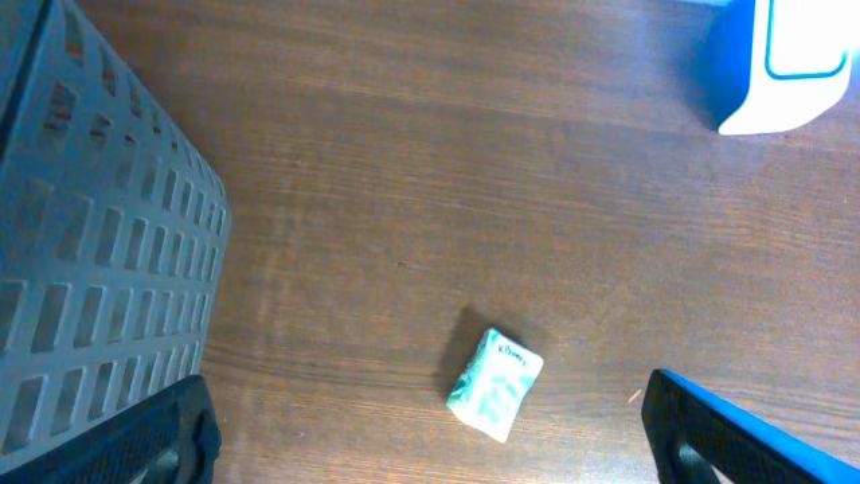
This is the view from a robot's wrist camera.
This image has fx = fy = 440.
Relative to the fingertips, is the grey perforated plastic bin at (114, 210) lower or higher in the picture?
The grey perforated plastic bin at (114, 210) is higher in the picture.
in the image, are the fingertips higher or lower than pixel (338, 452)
In the image, the fingertips appear higher than pixel (338, 452).
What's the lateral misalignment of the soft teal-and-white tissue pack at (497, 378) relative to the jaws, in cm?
About 5.4 cm to the right.
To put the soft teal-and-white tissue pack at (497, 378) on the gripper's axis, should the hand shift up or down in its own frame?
Shift down.
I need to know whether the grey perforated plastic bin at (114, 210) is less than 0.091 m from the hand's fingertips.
nope
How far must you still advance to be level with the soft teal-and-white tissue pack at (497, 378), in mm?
201 mm from the fingertips.
